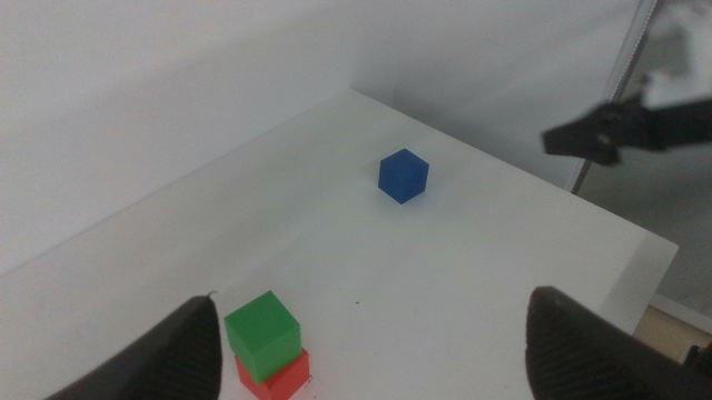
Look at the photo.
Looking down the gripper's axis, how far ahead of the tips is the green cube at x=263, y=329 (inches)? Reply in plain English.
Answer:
About 10.9 in.
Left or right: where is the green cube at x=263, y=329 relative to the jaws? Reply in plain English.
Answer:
Left.
